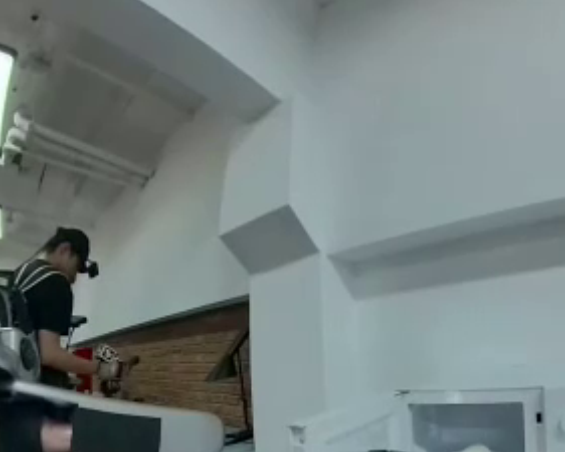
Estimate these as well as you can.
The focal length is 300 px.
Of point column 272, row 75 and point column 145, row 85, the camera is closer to point column 272, row 75.
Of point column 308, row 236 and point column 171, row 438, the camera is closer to point column 171, row 438.
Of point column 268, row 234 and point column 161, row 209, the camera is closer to point column 268, row 234.
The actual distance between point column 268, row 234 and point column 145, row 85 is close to 7.7 ft.
